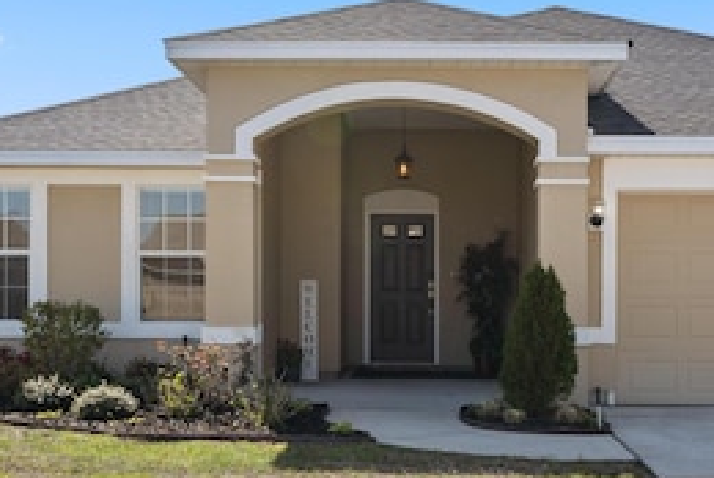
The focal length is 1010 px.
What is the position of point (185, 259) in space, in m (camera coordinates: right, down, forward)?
(-2.18, 0.28, 13.08)

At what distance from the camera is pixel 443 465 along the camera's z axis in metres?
7.92

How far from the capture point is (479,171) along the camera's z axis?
15326mm

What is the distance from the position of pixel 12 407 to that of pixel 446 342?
21.6ft

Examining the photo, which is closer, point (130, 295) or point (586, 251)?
point (586, 251)

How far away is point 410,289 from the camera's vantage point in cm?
1545

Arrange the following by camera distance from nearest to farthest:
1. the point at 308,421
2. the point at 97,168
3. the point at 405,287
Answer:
1. the point at 308,421
2. the point at 97,168
3. the point at 405,287

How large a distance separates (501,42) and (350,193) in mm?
5335

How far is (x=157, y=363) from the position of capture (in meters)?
12.4

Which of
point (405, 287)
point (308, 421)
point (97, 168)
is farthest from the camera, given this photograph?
point (405, 287)

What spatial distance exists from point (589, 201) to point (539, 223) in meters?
1.12

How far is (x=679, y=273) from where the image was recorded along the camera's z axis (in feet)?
38.4

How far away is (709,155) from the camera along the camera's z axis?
11.5 meters

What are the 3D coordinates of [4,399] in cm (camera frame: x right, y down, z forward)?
(-395, 182, 1148)

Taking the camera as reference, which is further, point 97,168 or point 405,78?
point 97,168

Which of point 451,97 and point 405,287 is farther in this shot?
point 405,287

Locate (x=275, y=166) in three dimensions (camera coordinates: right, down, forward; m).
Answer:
(-1.09, -0.97, 14.06)

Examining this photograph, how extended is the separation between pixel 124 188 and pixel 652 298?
6632 mm

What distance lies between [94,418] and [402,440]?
329cm

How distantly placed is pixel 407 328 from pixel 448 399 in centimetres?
340

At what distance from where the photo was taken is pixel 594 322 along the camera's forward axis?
1128cm

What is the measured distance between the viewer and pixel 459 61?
35.1ft

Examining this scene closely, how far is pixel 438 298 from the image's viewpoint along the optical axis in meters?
15.3
